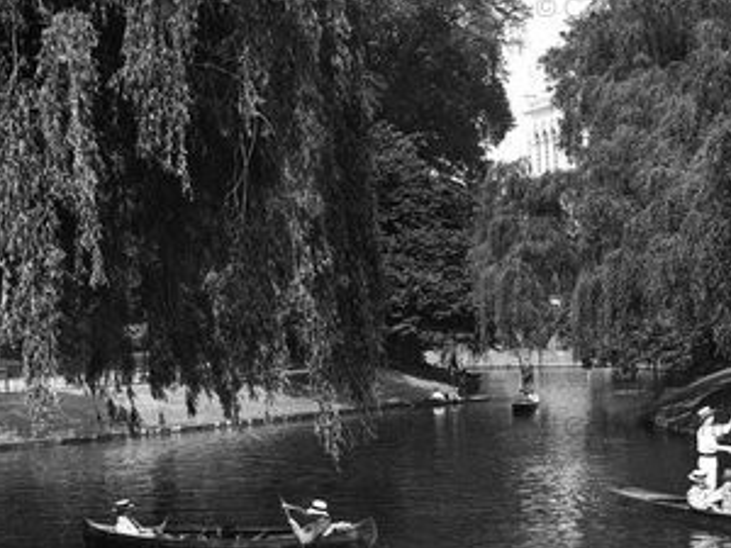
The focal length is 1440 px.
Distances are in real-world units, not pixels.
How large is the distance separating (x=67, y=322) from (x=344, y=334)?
3938 millimetres

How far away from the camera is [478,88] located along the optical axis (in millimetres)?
67372

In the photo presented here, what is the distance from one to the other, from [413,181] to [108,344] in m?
45.7

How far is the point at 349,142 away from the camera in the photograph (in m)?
18.9

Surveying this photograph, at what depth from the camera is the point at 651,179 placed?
38.4 m

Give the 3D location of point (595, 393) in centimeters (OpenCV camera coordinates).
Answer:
(1081, 559, 6768)

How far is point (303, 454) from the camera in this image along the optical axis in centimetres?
4026

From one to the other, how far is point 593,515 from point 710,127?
12.0 metres

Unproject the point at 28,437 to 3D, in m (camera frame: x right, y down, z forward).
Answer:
(-10.45, 5.05, 44.70)

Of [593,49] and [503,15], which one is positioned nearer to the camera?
[593,49]

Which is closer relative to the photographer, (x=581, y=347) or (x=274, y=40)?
(x=274, y=40)

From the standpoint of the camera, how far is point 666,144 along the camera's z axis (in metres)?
39.1

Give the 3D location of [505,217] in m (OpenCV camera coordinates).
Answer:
(5.15, -2.06, 52.74)

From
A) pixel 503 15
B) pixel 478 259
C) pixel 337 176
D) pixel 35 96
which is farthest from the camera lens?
pixel 503 15

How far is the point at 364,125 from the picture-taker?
19.0 meters

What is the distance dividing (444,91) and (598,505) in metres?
40.3

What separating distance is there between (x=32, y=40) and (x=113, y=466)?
75.3 ft

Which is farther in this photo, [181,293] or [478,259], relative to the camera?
[478,259]

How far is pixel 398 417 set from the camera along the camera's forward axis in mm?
53688

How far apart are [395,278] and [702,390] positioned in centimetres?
1628

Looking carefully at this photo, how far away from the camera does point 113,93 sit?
652 inches

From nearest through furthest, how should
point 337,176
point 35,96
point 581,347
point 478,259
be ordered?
point 35,96, point 337,176, point 581,347, point 478,259

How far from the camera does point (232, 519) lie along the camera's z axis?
2793 centimetres
